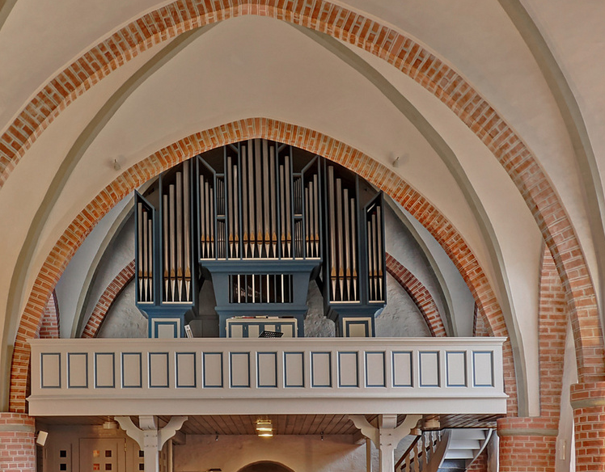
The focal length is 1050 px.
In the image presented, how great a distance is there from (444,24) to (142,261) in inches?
389

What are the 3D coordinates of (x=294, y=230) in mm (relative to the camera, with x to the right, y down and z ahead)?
(-166, -101, 20158)

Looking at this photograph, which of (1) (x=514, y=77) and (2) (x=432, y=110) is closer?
(1) (x=514, y=77)

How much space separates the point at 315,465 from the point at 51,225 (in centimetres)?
965

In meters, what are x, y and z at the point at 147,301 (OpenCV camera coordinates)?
(-2.93, 1.25, 19.80)

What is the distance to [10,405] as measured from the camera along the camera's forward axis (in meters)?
16.6

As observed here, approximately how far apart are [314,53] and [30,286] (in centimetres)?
594

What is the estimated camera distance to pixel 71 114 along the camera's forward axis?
47.8 feet

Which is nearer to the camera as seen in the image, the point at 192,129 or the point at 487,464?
the point at 192,129

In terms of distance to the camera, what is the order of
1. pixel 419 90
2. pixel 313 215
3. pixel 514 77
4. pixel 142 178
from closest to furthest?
pixel 514 77
pixel 419 90
pixel 142 178
pixel 313 215

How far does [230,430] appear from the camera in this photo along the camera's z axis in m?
22.7

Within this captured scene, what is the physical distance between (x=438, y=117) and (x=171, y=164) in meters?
4.60

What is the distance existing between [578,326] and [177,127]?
7092mm

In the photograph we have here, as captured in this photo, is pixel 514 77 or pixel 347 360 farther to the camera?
pixel 347 360

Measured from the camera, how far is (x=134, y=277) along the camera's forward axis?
70.5 ft

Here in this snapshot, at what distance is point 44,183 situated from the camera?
15.4 m

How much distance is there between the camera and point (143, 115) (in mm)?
15642

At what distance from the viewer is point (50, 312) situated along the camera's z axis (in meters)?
20.4

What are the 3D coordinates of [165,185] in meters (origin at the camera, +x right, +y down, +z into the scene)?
(-2.67, -0.98, 20.35)

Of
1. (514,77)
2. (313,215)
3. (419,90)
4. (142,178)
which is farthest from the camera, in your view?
(313,215)

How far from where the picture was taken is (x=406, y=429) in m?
17.6

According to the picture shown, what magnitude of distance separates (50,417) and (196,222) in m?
4.58

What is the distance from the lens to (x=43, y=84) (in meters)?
11.9
